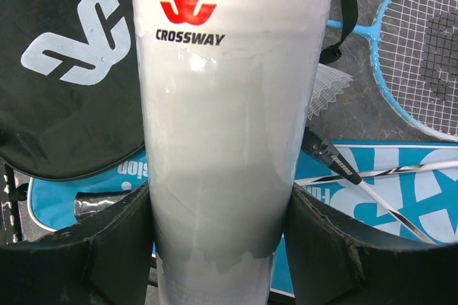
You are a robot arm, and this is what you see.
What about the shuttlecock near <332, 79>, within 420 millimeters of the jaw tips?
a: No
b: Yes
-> b: Yes
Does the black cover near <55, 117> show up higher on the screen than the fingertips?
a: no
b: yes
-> b: yes
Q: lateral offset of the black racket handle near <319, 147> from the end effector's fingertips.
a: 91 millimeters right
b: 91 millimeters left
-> a: 91 millimeters right
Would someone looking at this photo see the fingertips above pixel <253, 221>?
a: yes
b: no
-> a: yes
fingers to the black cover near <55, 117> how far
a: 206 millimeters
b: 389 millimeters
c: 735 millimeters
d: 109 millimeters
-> a: 206 millimeters
